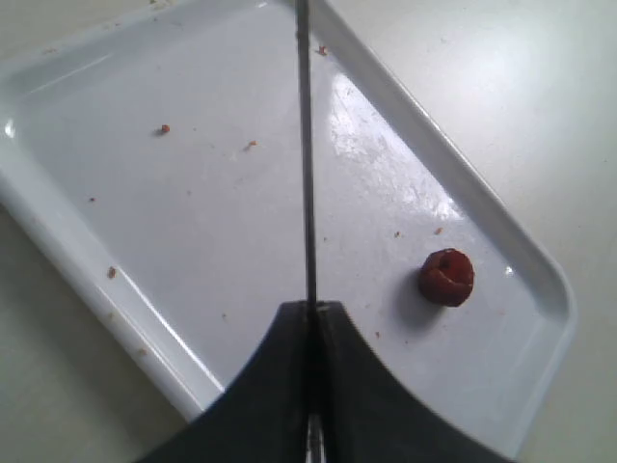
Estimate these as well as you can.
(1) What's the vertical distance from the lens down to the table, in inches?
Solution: 7.5 inches
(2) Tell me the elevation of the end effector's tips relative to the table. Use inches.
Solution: 3.1 inches
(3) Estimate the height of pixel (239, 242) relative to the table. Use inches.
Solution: 0.0 inches
